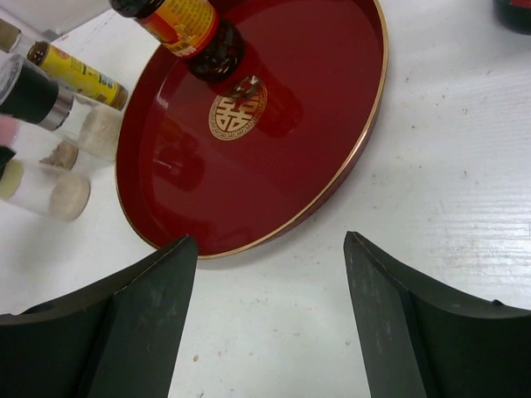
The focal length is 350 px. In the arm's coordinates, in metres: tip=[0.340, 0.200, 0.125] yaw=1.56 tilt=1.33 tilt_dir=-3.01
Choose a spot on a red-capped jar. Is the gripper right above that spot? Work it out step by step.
Red-capped jar: pixel (173, 11)
Spot straight below the gripper: (353, 278)
Gap right in the picture ≈ -0.098 m
Gap up in the picture ≈ 0.214 m
Picture right, in the arm's axes = (cos(yaw), sin(yaw)) = (cos(1.56), sin(1.56)) = (0.011, 1.000)
Picture up, in the arm's axes = (-sin(yaw), cos(yaw)) = (-1.000, 0.011)
Move = gap right × picture right + gap up × picture up = -0.098 × (0.011, 1.000) + 0.214 × (-1.000, 0.011) = (-0.215, -0.096) m
New position = tip + move = (0.340, 0.200) + (-0.215, -0.096) = (0.125, 0.104) m
Distance to move = √((-0.215)² + (-0.096)²) = 0.235 m
Lined up (within 0.02 m)? 0.235 ≥ 0.02, so no
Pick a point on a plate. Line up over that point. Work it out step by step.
Plate: pixel (216, 171)
Spot straight below the gripper: (353, 278)
Gap right in the picture ≈ -0.119 m
Gap up in the picture ≈ 0.110 m
Picture right, in the arm's axes = (cos(yaw), sin(yaw)) = (cos(1.56), sin(1.56)) = (0.011, 1.000)
Picture up, in the arm's axes = (-sin(yaw), cos(yaw)) = (-1.000, 0.011)
Move = gap right × picture right + gap up × picture up = -0.119 × (0.011, 1.000) + 0.110 × (-1.000, 0.011) = (-0.111, -0.118) m
New position = tip + move = (0.340, 0.200) + (-0.111, -0.118) = (0.229, 0.082) m
Distance to move = √((-0.111)² + (-0.118)²) = 0.162 m
Lined up before the move (within 0.02 m)? 0.162 ≥ 0.02, so no
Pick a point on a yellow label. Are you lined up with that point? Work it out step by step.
Yellow label: pixel (88, 81)
Spot straight below the gripper: (353, 278)
Gap right in the picture ≈ -0.286 m
Gap up in the picture ≈ 0.255 m
Picture right, in the arm's axes = (cos(yaw), sin(yaw)) = (cos(1.56), sin(1.56)) = (0.011, 1.000)
Picture up, in the arm's axes = (-sin(yaw), cos(yaw)) = (-1.000, 0.011)
Move = gap right × picture right + gap up × picture up = -0.286 × (0.011, 1.000) + 0.255 × (-1.000, 0.011) = (-0.258, -0.283) m
New position = tip + move = (0.340, 0.200) + (-0.258, -0.283) = (0.082, -0.083) m
Distance to move = √((-0.258)² + (-0.283)²) = 0.383 m
Lined up (within 0.02 m)? 0.383 ≥ 0.02, so no
